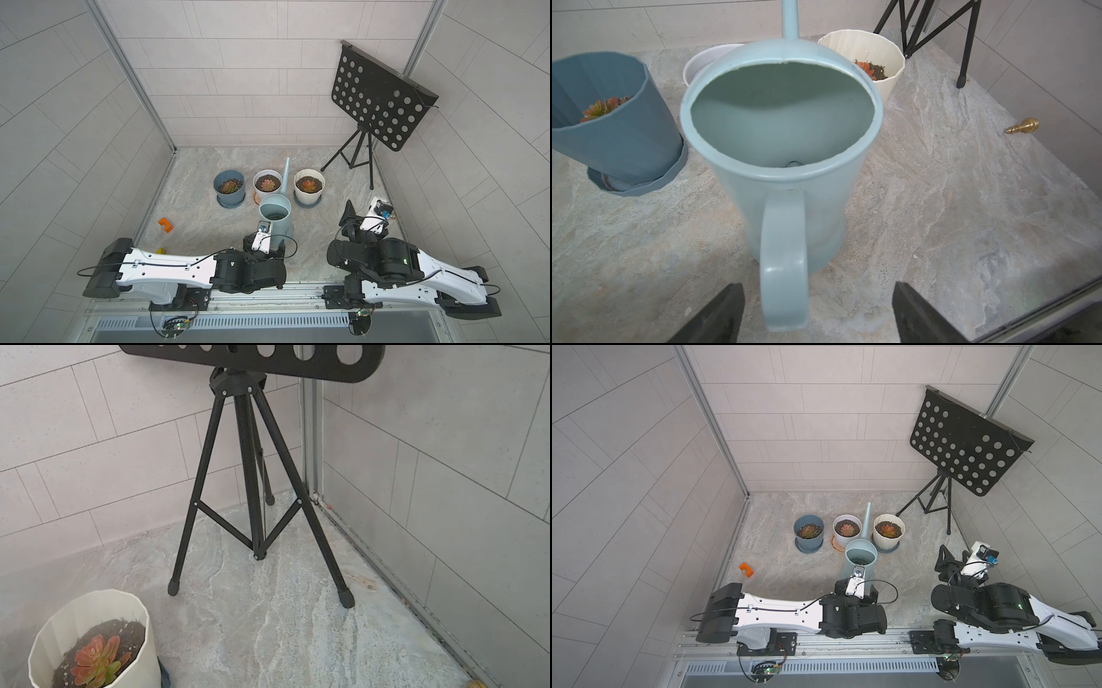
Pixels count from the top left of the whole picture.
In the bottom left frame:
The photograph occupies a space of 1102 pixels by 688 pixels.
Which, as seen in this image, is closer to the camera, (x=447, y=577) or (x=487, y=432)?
(x=487, y=432)

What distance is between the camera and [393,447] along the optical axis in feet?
1.917

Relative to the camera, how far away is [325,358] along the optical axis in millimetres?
348

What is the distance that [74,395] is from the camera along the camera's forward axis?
1.839ft

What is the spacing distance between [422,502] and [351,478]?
6.65 inches

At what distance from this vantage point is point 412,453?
1.817 feet

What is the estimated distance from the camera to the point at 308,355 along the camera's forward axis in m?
0.355

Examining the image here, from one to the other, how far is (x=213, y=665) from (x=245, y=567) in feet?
0.563

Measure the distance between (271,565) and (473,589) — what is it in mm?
260

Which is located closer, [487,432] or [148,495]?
[487,432]

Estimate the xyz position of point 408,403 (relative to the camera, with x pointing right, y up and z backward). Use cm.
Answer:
(16.5, 13.7, -53.2)

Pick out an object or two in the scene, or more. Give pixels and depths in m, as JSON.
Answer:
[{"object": "cream pot", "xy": [98, 665], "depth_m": 0.390}]

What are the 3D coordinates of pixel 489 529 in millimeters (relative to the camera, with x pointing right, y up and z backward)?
(227, -13, -478)

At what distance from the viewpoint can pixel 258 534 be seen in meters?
0.593

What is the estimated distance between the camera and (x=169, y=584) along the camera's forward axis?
0.571 m

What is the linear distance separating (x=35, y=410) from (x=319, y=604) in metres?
0.546

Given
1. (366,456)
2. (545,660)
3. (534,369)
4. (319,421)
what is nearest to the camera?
(534,369)

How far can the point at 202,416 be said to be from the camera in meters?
0.674
